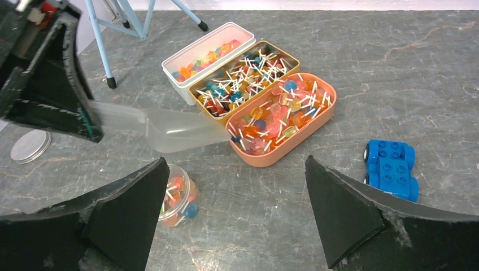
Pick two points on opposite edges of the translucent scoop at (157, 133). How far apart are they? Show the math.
True size ≈ 4.8 cm
Endpoints: (155, 149), (161, 109)
Size in pixels = sqrt((161 - 155)^2 + (149 - 109)^2) = 40 px
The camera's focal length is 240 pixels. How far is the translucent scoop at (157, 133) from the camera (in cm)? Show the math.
Distance from the camera = focal length * true size / size in pixels = 240 * 4.8 / 40 = 28.8 cm
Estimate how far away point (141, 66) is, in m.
0.631
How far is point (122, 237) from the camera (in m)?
0.091
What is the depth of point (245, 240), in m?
0.336
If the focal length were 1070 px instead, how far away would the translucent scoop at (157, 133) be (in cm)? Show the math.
Distance from the camera = focal length * true size / size in pixels = 1070 * 4.8 / 40 = 128.4 cm
